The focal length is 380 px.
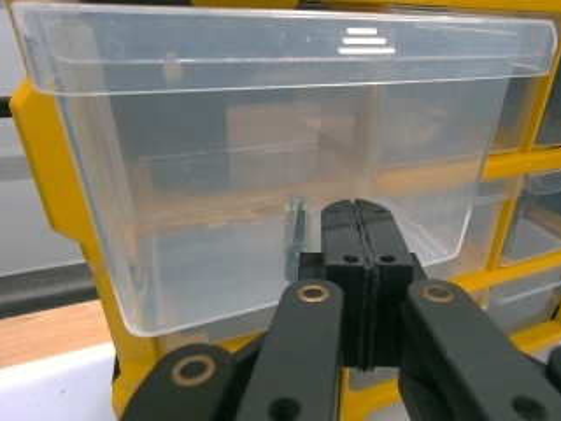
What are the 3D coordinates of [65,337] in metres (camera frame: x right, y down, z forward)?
(-0.224, 0.134, 0.417)

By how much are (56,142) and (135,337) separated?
10.3cm

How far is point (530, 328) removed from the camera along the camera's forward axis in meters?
0.35

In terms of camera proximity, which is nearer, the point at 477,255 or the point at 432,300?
the point at 432,300

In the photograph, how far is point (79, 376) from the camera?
351 millimetres

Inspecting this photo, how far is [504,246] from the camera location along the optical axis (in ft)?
0.89

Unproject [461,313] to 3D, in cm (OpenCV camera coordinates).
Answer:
(3.3, 1.9, 6.6)

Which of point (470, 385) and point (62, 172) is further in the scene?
point (62, 172)

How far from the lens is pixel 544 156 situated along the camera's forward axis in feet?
0.79

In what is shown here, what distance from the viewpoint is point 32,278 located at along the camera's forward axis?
1384 millimetres

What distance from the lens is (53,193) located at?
0.15 m

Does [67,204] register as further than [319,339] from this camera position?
Yes

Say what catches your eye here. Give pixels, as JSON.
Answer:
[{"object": "drawer", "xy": [276, 165]}]

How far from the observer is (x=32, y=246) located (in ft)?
4.40

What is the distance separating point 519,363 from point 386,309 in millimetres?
33

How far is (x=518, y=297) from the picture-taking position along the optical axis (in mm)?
291

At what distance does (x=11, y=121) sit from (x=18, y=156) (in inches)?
4.13

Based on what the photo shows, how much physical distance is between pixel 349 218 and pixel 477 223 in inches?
7.13
